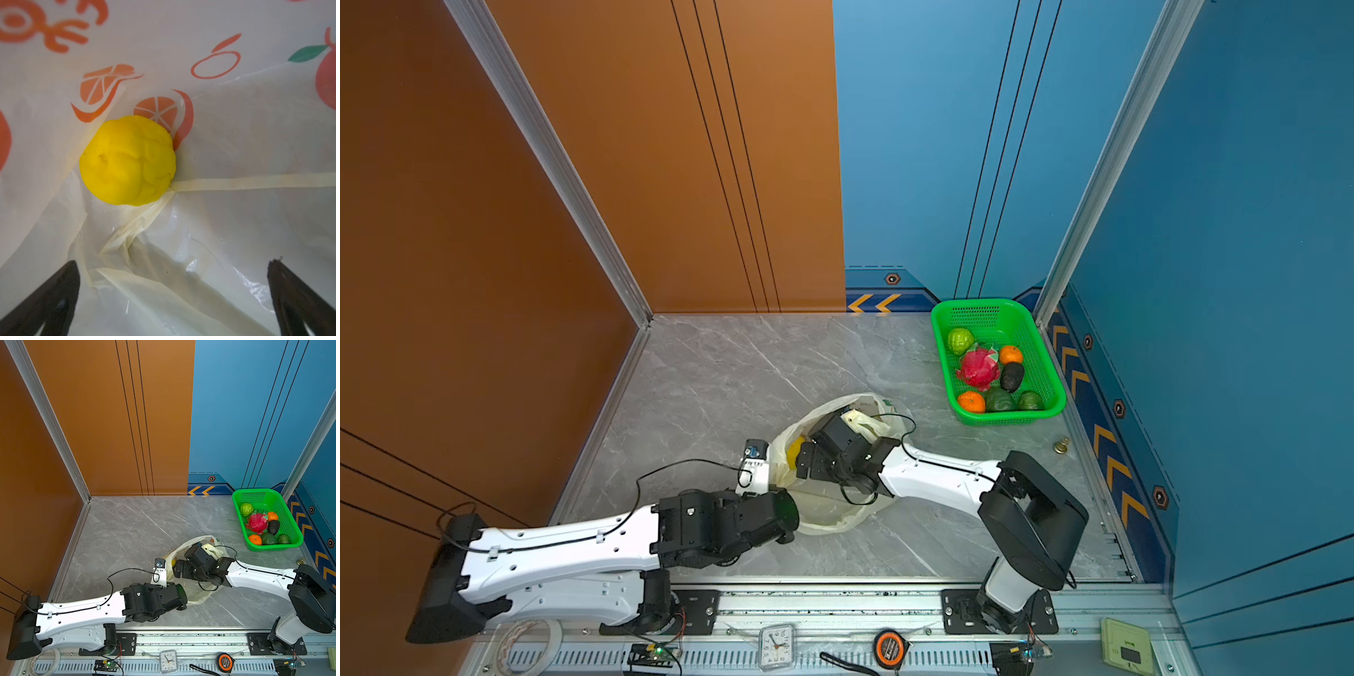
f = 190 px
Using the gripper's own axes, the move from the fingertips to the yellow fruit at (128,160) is 3.0 centimetres to the left, 3.3 centimetres up and 5.1 centimetres forward.
